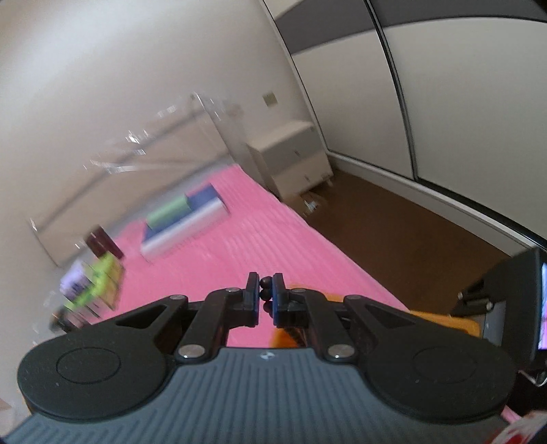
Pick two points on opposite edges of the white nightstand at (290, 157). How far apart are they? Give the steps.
True size: about 45.6 cm
Edges: (277, 128), (306, 190)
Size in pixels = sqrt((306 - 277)^2 + (190 - 128)^2) = 68 px
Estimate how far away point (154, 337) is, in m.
0.06
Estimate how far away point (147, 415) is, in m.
0.04
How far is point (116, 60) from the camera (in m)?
1.18
